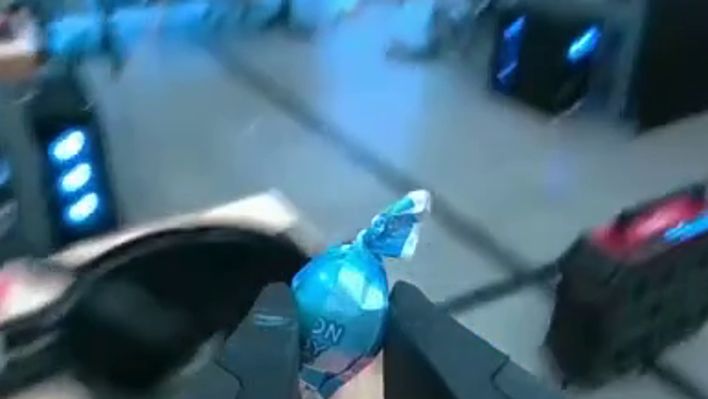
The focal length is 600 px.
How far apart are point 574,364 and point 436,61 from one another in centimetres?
267.2

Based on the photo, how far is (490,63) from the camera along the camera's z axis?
11.395 feet

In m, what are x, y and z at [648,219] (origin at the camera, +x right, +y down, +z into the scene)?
(0.714, 0.051, 1.535)

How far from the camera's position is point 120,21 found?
397.2 centimetres

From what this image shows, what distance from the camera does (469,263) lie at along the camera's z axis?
6.719 ft

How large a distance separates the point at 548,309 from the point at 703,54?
1.939m

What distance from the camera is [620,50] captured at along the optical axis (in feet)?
9.730

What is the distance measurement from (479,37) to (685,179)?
170.2cm

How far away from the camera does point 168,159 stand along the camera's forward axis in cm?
266.5

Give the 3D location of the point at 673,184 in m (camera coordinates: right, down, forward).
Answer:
(1.293, -0.058, 2.565)

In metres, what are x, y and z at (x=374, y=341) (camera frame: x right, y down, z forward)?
(0.003, 0.022, 0.094)

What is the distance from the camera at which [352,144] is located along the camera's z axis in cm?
283.9

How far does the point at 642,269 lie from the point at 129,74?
10.535ft

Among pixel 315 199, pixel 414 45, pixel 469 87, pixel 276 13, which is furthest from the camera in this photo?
pixel 276 13

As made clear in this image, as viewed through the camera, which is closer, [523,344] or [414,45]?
[523,344]

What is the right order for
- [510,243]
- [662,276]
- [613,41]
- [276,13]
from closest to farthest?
[662,276] → [510,243] → [613,41] → [276,13]

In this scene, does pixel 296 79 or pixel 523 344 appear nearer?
pixel 523 344

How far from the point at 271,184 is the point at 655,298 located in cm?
147.0

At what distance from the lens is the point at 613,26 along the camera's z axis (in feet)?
9.719

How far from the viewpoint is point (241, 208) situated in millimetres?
700

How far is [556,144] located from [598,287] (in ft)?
5.203

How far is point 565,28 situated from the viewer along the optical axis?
293.5 centimetres

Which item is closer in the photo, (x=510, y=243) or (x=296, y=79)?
(x=510, y=243)
